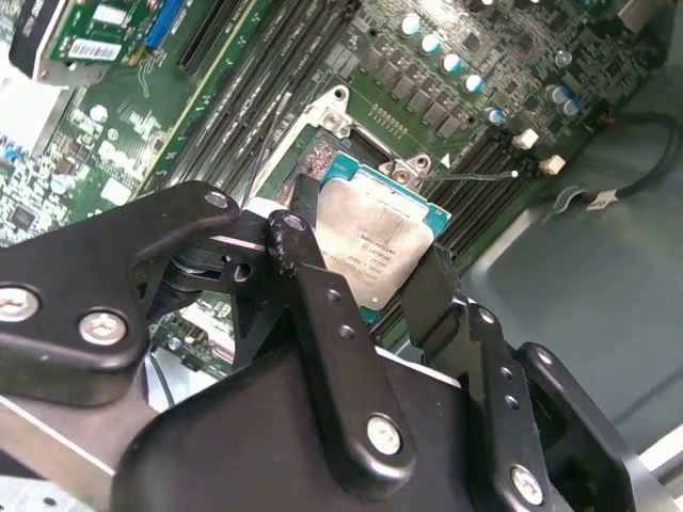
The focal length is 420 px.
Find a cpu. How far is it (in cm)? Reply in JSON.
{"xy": [375, 239], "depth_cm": 14.8}
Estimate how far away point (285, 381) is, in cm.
7.3
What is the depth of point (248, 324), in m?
0.11
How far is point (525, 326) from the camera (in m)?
0.18
